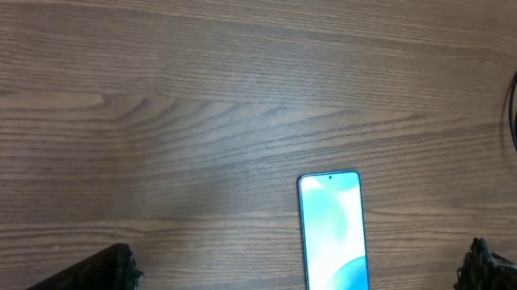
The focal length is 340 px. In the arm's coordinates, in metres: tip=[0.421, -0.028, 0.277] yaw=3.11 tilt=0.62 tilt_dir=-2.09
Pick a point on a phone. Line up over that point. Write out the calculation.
Phone: at (330, 193)
Where the gripper would land: (217, 195)
Error right in the picture ≈ 0.126 m
Error up in the picture ≈ 0.001 m
Picture right, in the arm's axes = (cos(yaw), sin(yaw)) = (cos(3.11), sin(3.11)) = (-1.000, 0.032)
Picture up, in the arm's axes = (-sin(yaw), cos(yaw)) = (-0.032, -1.000)
Move = error right × picture right + error up × picture up = 0.126 × (-1.000, 0.032) + 0.001 × (-0.032, -1.000) = (-0.126, 0.003) m
Goal = tip + move = (0.421, -0.028) + (-0.126, 0.003) = (0.295, -0.025) m
Length of the move = √((-0.126)² + 0.003²) = 0.126 m
Lined up before moving (within 0.02 m)? 0.126 ≥ 0.02, so no
